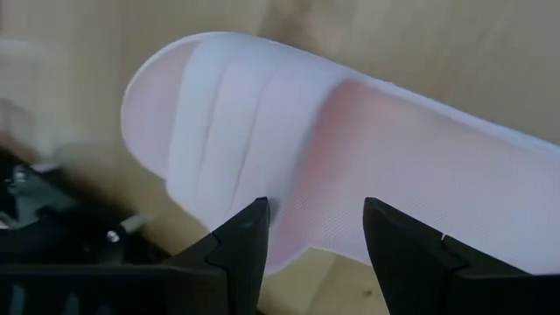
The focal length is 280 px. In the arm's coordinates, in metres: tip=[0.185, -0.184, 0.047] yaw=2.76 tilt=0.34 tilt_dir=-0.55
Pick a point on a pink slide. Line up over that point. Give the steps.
Pink slide: at (255, 122)
Where the gripper would land: (330, 171)
Gap right in the image ≈ -0.030 m
Gap up in the image ≈ 0.030 m
Image right, in the arm's axes = (cos(yaw), sin(yaw)) = (cos(2.76), sin(2.76)) = (-0.928, 0.372)
Image up, in the arm's axes = (-sin(yaw), cos(yaw)) = (-0.372, -0.928)
Move = gap right * image right + gap up * image up = -0.030 * (-0.928, 0.372) + 0.030 * (-0.372, -0.928) = (0.017, -0.039) m
New position = tip + move = (0.185, -0.184) + (0.017, -0.039) = (0.202, -0.223) m
Distance to move = sqrt(0.017^2 + (-0.039)^2) = 0.043 m
Lined up before moving (within 0.02 m)? 0.043 >= 0.02, so no
